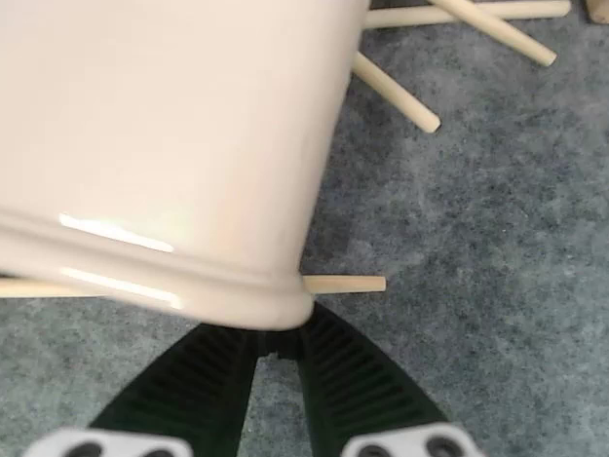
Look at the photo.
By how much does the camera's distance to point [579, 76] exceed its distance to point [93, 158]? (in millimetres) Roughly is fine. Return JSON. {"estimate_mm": 56}
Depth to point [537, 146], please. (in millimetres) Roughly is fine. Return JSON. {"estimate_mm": 142}
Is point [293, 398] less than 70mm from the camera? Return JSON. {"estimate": false}
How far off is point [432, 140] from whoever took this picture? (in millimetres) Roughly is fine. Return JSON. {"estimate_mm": 139}
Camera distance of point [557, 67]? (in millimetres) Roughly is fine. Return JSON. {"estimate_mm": 145}
